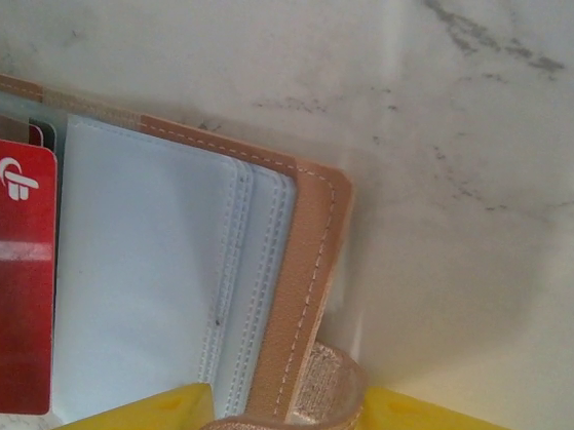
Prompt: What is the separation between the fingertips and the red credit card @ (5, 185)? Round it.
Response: The red credit card @ (5, 185) is 9 centimeters away.

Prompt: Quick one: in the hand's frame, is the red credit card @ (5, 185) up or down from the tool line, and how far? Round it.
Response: The gripper's vertical error to the red credit card @ (5, 185), expressed in its own frame, is 4 centimeters up.

